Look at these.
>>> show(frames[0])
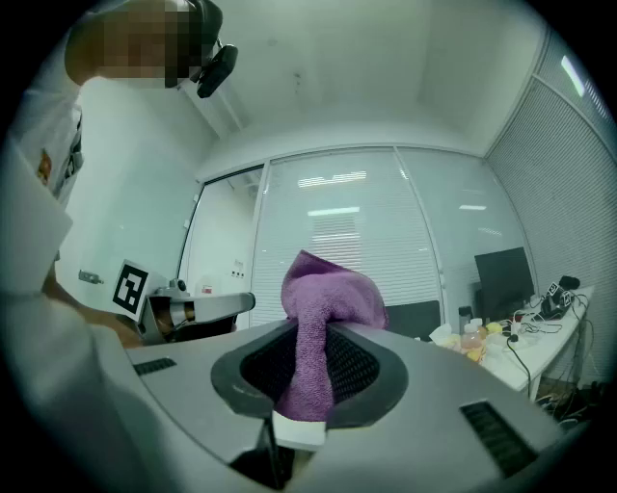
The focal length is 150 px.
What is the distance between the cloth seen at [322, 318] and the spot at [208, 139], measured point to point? The distance is about 2.79 m.
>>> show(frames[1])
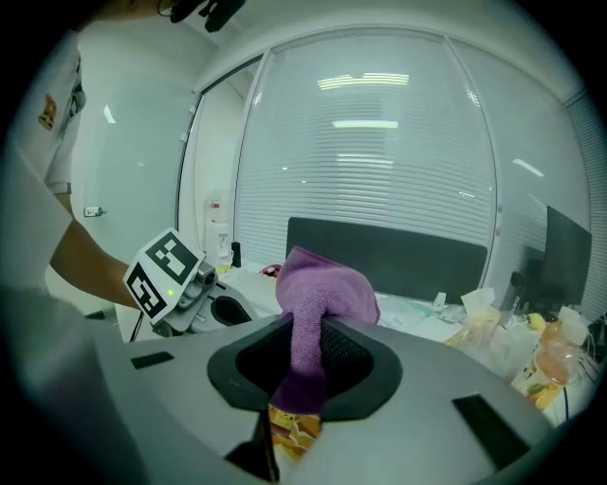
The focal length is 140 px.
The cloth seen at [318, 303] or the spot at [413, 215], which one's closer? The cloth seen at [318, 303], by the look of it.
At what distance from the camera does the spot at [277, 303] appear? Its depth is about 0.36 m.
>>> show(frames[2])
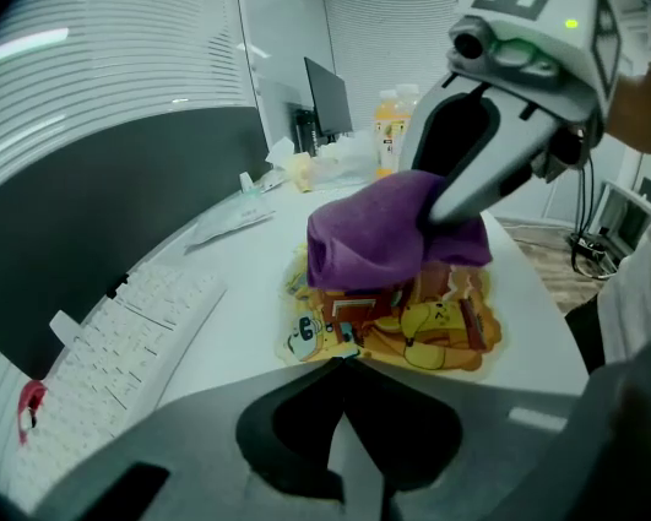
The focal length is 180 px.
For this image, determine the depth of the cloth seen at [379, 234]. The camera is 0.09 m from the cloth seen at [379, 234].
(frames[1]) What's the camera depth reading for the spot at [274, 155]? Looks like 0.63 m.
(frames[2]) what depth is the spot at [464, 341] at That's 0.10 m.
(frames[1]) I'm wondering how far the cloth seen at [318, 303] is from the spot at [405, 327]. About 0.37 m apart.
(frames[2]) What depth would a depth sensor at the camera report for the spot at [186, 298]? Somewhere near 0.15 m.
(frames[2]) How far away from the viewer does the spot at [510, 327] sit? About 0.09 m from the camera.
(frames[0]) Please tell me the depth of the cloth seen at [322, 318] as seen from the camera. Looks like 0.10 m.
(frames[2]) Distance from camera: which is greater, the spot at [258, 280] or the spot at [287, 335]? It's the spot at [258, 280].
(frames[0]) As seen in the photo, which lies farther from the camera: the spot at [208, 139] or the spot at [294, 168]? The spot at [208, 139] is the more distant one.
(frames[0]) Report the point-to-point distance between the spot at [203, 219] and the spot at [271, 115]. They're about 1.91 m apart.
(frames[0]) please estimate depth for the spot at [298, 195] Roughly 1.15 m from the viewpoint.
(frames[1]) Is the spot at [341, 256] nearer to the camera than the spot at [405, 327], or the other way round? Looks like the spot at [405, 327].
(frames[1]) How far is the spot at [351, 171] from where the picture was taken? Estimated at 0.51 m.
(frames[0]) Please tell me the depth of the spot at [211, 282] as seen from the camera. That's 1.58 m.
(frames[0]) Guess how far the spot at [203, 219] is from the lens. Its depth is about 1.55 m.
